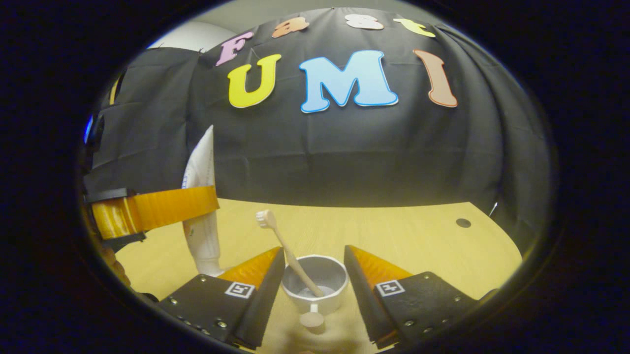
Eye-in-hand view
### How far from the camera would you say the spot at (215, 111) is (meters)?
0.645 m

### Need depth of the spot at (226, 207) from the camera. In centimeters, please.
49.4 cm

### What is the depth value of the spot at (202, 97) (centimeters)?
64.1 cm

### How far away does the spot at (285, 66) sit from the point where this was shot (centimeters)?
47.9 cm

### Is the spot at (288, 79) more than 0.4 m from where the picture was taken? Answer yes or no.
yes

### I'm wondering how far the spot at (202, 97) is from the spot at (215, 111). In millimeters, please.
221 mm

